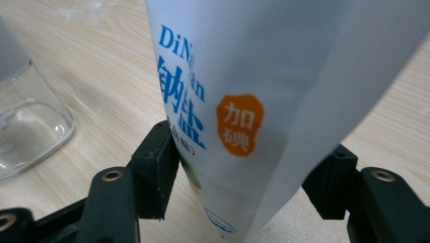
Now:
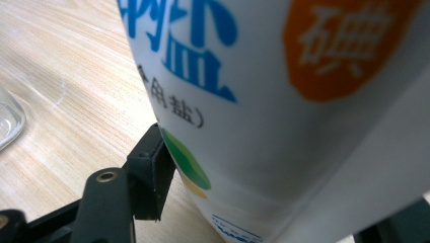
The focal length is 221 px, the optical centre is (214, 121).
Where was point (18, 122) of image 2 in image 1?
[70, 126]
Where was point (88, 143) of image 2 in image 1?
[121, 145]
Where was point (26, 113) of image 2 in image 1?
[75, 120]
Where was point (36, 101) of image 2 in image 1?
[81, 111]
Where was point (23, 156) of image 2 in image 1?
[73, 153]
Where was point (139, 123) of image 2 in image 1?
hidden
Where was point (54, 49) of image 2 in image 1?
[93, 67]
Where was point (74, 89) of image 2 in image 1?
[109, 102]
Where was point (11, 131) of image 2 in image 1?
[65, 133]
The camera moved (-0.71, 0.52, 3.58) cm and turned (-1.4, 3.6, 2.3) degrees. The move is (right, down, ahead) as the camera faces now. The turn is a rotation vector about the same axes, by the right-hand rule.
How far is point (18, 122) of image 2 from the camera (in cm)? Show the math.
In image 1: (70, 126)
Lens distortion: small
Corrected for the turn = (70, 126) rotated by (1.4, -3.6, -2.3) degrees = (50, 127)
Shift in x = 50 - 18 = 32 px
Pixels from centre = 50 - 214 = -164 px
Depth = (focal length * move right - pixels from centre * move ahead) / shift = (221 * (-0.71) - (-164) * 3.58) / 32 = (-156.91 - (-587.12)) / 32 = 430.21 / 32 = 13.4 cm
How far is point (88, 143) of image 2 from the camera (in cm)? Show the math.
In image 1: (121, 145)
Lens distortion: small
Corrected for the turn = (121, 145) rotated by (1.4, -3.6, -2.3) degrees = (105, 144)
Shift in x = 105 - 88 = 17 px
Pixels from centre = 105 - 214 = -109 px
Depth = (focal length * move right - pixels from centre * move ahead) / shift = (221 * (-0.71) - (-109) * 3.58) / 17 = (-156.91 - (-390.22)) / 17 = 233.31 / 17 = 13.7 cm
